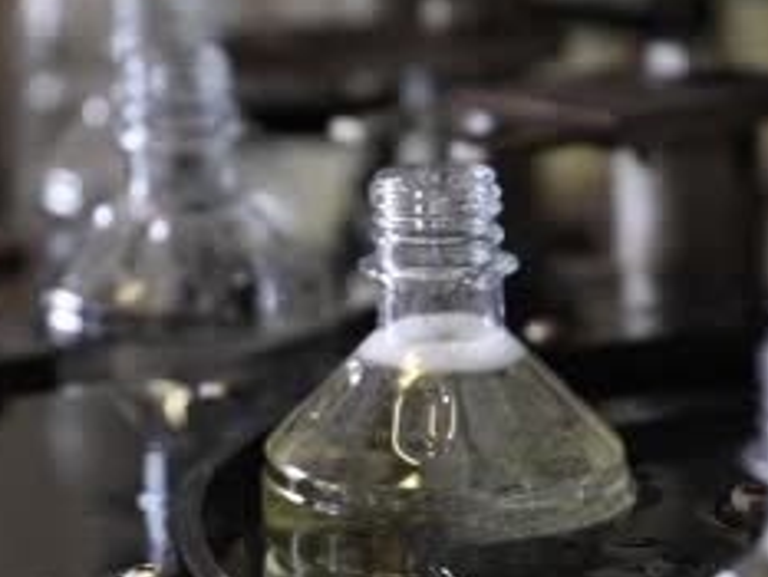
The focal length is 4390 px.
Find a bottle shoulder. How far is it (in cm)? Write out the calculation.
Location: (449, 436)
Edge pixels: (281, 423), (624, 453)
Size in pixels = sqrt((624 - 281)^2 + (453 - 423)^2) = 344 px
True size ≈ 6.6 cm
Depth = focal length * true size / size in pixels = 4390 * 6.6 / 344 = 84.2 cm
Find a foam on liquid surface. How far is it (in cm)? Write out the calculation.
Location: (443, 344)
Edge pixels: (360, 344), (519, 344)
Size in pixels = 519 - 360 = 159 px
True size ≈ 3.0 cm
Depth = focal length * true size / size in pixels = 4390 * 3.0 / 159 = 82.8 cm
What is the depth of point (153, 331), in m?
1.049
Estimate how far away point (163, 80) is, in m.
1.043
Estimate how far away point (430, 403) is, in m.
0.834
